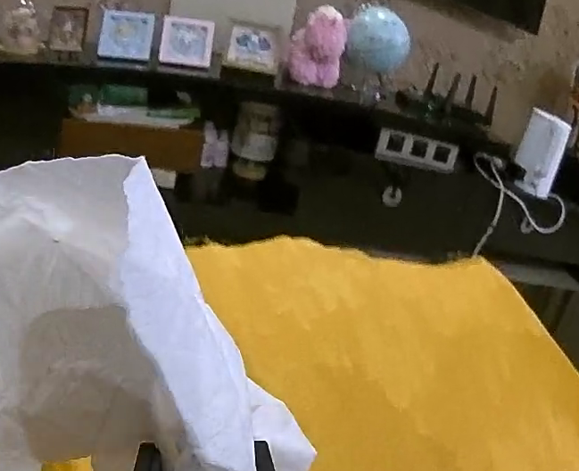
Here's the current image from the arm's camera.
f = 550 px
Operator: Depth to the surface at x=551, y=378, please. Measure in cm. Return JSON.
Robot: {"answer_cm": 53}
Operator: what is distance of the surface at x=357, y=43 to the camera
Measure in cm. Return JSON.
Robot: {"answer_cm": 133}
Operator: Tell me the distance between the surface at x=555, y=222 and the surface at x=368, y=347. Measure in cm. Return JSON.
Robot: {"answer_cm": 124}
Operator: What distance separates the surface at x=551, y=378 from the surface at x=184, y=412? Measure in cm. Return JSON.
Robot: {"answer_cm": 54}
